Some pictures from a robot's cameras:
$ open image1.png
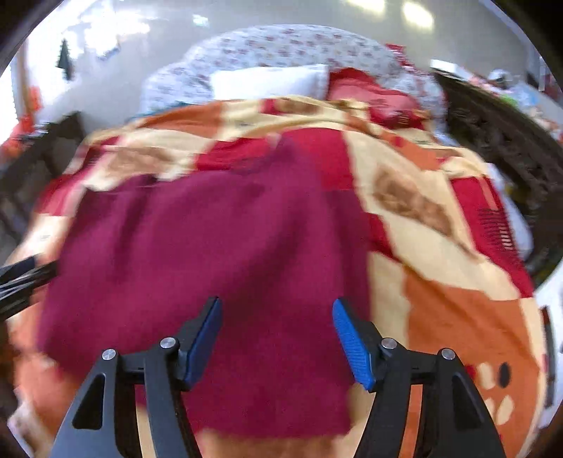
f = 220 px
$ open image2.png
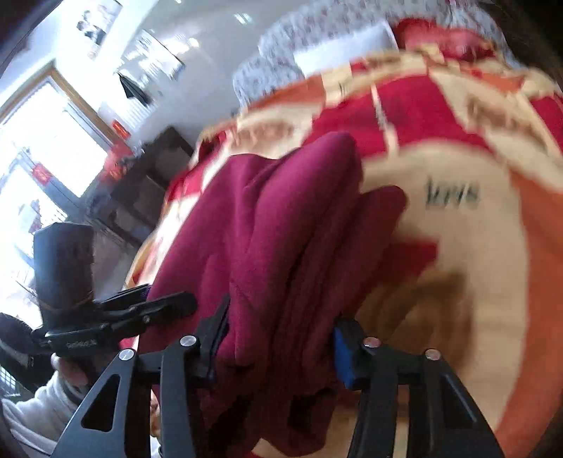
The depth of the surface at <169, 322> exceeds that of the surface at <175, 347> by 6.1 cm.
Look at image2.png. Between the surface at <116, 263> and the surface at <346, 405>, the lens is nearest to the surface at <346, 405>.
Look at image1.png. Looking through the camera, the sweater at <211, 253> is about 16.8 cm away.
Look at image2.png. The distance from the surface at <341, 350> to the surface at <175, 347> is 6.6 cm.
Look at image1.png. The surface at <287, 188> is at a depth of 19.0 cm.
